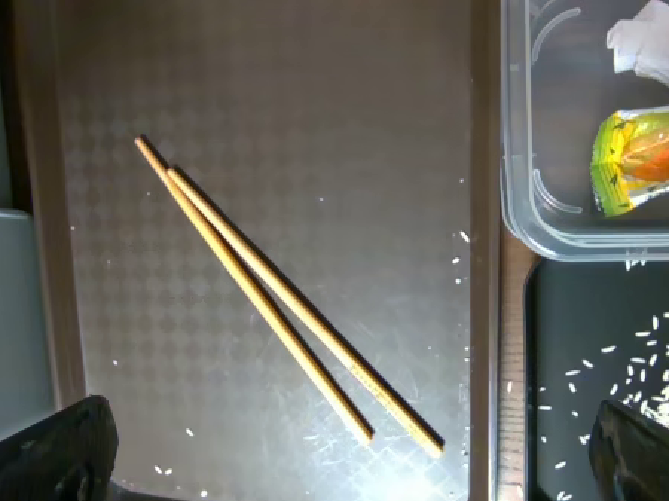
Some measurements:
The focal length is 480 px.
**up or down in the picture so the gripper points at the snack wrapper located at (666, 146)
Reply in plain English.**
In the camera picture, the jaws need to travel toward the snack wrapper located at (666, 146) by going up.

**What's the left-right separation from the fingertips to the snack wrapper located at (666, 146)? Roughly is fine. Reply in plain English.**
The side-to-side move that centers the gripper on the snack wrapper located at (666, 146) is 6 in right.

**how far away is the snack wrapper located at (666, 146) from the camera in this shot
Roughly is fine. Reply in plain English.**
The camera's distance to the snack wrapper located at (666, 146) comes out to 9 in.

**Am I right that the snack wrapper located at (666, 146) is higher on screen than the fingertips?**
Yes.

